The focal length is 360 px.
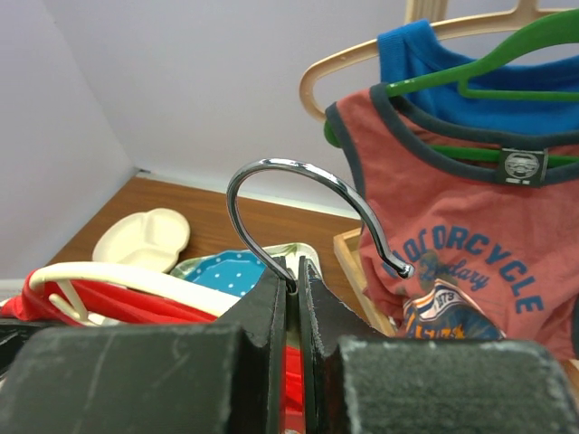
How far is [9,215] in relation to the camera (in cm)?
74.9

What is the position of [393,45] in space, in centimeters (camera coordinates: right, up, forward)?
(9.2, 16.8, 33.5)

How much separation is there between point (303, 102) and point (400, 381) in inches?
16.31

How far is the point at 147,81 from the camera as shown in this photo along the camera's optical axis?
2.588 ft

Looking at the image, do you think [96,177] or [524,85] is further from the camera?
[96,177]

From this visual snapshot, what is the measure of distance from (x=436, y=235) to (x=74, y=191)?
0.870m

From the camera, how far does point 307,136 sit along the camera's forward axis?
0.742 metres

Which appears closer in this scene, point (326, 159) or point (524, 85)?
point (524, 85)

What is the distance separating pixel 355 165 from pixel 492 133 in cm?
13.9

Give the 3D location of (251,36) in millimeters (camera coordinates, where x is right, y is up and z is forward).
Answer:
(-81, 332, 630)

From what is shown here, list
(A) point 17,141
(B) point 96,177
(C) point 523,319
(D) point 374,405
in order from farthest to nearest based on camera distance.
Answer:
(B) point 96,177
(A) point 17,141
(C) point 523,319
(D) point 374,405

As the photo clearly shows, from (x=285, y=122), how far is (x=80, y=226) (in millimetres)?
588

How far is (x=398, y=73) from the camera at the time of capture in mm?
347

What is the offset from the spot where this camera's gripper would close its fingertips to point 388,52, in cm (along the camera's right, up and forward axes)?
(9.0, 18.1, 19.0)

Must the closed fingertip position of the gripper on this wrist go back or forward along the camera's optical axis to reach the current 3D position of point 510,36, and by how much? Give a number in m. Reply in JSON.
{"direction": "forward", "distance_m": 0.129}

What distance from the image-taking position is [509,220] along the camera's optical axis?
365 millimetres

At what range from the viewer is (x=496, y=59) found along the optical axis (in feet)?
0.953

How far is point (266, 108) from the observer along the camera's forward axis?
0.729m

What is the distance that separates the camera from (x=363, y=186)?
0.409 meters

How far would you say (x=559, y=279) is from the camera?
0.360m

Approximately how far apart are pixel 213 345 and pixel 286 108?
71.9cm

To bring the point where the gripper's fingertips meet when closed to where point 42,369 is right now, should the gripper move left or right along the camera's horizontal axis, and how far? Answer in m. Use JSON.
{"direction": "left", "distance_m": 0.021}

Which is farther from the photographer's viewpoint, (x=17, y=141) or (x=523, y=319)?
(x=17, y=141)

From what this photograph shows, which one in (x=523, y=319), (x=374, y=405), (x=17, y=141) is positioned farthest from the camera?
(x=17, y=141)

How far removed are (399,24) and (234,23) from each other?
0.934 ft

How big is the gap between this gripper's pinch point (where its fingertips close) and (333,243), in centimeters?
57.1

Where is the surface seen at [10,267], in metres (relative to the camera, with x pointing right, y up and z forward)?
(-0.630, -0.099, 0.774)
